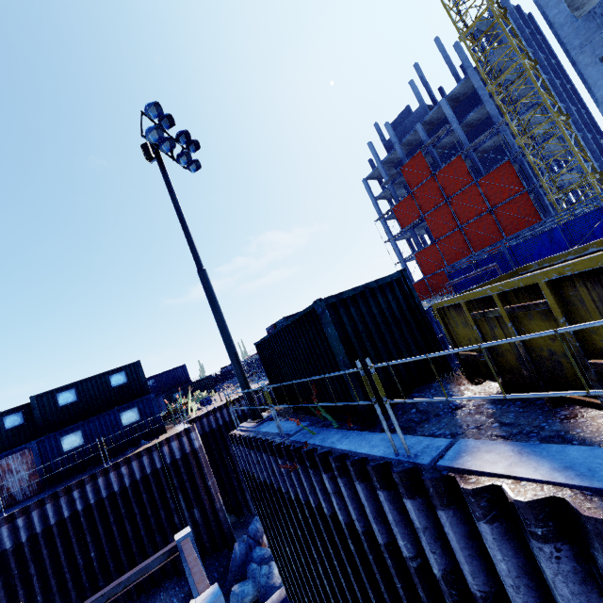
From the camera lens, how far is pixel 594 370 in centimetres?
304

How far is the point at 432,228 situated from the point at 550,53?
28355mm

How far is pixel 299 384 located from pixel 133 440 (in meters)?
14.9

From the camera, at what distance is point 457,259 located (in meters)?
40.7

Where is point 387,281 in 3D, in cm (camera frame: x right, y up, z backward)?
(192, 45, -672)

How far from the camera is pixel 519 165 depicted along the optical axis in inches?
1332

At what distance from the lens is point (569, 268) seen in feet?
9.26

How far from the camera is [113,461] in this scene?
1609cm

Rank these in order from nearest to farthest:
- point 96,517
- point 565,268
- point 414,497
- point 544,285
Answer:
point 565,268 < point 544,285 < point 414,497 < point 96,517

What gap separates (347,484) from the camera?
196 inches

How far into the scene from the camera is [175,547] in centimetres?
1180

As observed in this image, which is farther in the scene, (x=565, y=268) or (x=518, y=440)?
(x=518, y=440)

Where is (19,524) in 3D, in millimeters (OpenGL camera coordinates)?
(-12189, -9625, -13023)

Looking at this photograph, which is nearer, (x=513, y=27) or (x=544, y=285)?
(x=544, y=285)

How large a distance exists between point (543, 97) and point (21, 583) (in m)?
40.3

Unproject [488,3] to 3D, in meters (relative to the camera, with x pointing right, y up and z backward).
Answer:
(13.99, 22.30, -22.55)

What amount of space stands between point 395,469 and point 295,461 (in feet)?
9.85

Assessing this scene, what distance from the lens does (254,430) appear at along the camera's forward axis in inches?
361

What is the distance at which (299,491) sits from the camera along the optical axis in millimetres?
6613

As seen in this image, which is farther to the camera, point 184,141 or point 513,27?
point 513,27

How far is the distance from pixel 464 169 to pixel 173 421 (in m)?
41.5

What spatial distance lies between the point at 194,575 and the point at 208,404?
16144 millimetres

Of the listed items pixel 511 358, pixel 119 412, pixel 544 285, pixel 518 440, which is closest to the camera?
pixel 544 285
